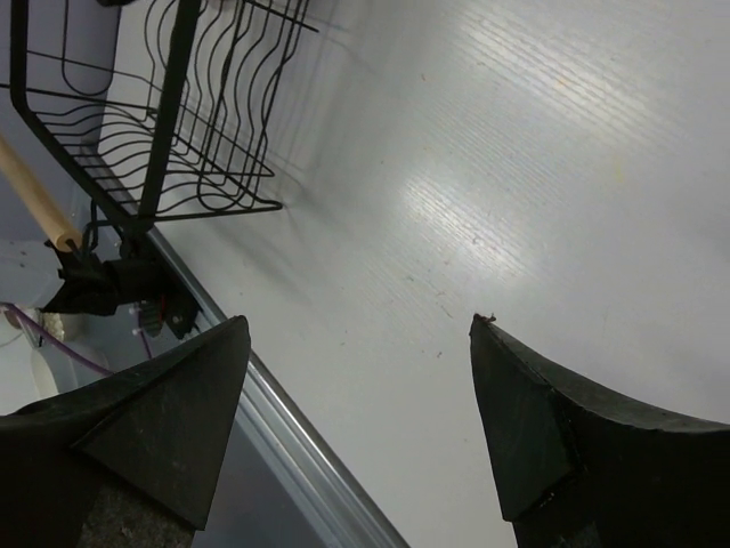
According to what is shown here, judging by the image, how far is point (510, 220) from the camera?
327mm

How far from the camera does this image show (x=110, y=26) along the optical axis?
65.7cm

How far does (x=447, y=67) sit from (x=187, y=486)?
0.33 m

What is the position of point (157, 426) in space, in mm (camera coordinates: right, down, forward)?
(-42, 30, 87)

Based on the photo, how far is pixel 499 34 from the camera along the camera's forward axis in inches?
12.37

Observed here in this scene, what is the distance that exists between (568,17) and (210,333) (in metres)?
0.30

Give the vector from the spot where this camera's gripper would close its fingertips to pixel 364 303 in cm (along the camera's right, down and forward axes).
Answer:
(-0.4, 1.1, 27.4)

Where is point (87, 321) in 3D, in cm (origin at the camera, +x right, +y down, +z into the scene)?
(-53.1, 9.2, 82.2)

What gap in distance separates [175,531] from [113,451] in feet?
0.11

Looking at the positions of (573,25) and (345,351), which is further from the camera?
(345,351)

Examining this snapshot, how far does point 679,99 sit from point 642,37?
4.4 centimetres

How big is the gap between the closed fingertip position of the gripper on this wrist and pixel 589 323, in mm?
217

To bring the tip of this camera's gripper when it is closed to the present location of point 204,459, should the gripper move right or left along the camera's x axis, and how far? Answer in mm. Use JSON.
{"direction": "left", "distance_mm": 37}

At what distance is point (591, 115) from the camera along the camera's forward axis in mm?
286

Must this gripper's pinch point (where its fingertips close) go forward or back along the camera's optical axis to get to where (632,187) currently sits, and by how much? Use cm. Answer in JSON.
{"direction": "forward", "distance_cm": 12.8}

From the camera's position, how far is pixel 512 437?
101mm

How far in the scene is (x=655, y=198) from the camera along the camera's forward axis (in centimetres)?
27.1

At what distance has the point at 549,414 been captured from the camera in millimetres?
80

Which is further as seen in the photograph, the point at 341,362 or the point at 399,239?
the point at 341,362

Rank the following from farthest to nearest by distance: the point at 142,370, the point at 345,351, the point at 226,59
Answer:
the point at 226,59, the point at 345,351, the point at 142,370

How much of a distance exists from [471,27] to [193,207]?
40.1 cm

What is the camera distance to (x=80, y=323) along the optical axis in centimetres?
82.2

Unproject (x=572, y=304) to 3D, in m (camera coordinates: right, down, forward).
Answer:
(0.137, 0.022, 0.309)

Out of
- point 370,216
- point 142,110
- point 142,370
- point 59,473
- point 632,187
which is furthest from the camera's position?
point 142,110

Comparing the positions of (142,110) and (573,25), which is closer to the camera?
(573,25)

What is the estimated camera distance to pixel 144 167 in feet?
2.08

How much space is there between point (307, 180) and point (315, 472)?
0.32 metres
